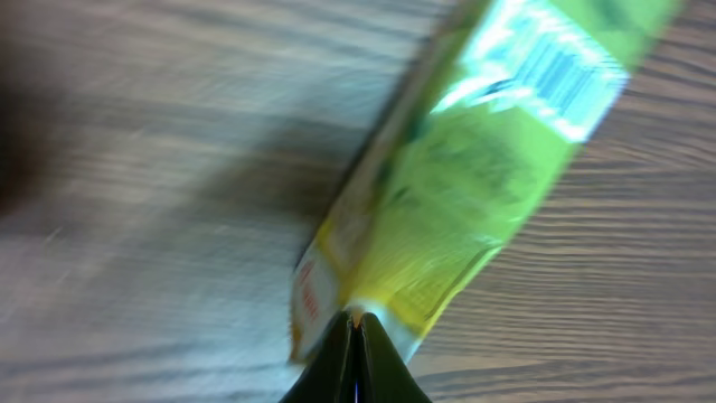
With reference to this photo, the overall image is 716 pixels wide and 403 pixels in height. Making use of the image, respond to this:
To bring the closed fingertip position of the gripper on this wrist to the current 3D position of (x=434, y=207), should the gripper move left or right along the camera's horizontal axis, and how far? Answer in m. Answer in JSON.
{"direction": "right", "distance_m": 0.023}

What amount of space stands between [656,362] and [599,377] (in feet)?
0.09

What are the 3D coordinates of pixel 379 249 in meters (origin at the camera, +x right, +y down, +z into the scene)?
(0.007, 0.014, 0.104)

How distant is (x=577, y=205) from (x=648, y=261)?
0.143 ft

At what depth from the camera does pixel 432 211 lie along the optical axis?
0.10 metres

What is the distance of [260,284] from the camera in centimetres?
14.4

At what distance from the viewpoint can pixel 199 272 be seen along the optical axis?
0.464 feet

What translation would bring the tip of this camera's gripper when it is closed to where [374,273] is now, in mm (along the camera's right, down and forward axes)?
(6, -14, 8)

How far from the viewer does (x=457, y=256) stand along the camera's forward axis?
109 millimetres

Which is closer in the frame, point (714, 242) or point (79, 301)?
point (79, 301)

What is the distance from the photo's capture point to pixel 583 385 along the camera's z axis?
16.4 centimetres

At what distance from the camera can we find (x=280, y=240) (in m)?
0.14

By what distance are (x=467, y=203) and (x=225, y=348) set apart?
0.366 ft

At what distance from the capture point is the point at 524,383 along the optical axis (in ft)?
0.53

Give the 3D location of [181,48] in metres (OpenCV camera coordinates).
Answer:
(-0.062, -0.054, 0.130)

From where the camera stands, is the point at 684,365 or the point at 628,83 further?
the point at 684,365

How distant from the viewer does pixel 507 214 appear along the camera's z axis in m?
0.11

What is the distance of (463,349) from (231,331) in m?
0.10

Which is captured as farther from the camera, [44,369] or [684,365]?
[684,365]

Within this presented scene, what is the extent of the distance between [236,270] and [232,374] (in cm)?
4.5

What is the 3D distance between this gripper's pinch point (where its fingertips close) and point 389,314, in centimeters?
1.4

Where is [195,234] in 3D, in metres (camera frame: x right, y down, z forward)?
(-0.061, 0.013, 0.139)

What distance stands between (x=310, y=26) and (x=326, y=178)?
5.6cm

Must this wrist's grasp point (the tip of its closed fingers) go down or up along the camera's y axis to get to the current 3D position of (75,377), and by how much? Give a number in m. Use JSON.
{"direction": "down", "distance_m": 0.036}

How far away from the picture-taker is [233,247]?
0.14m
